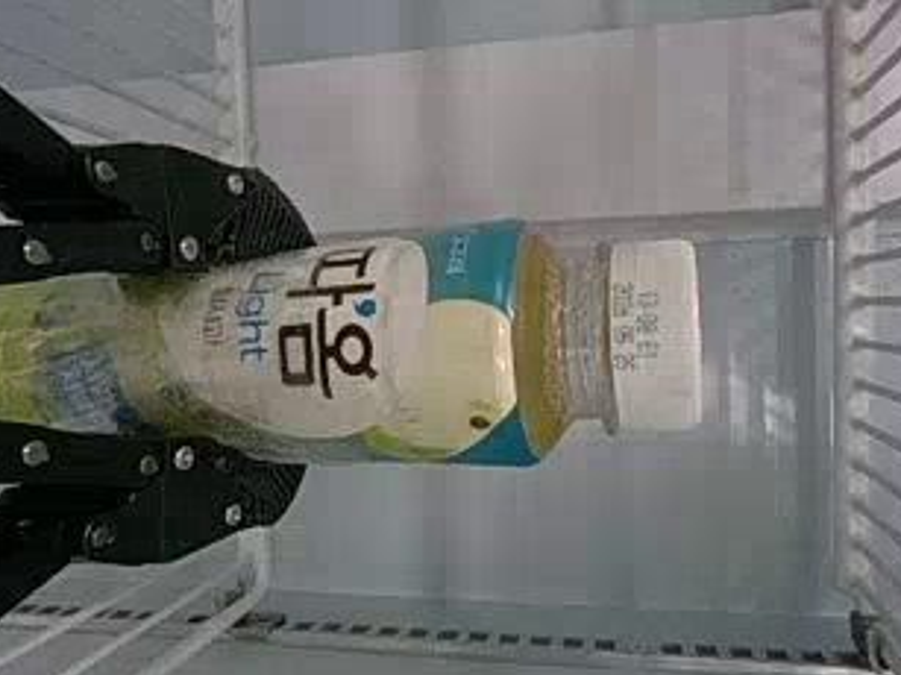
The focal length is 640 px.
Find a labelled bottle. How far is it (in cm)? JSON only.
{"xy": [429, 347], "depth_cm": 12.4}
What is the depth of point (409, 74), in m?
0.299
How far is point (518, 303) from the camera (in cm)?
12.2
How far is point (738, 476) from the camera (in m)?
0.299
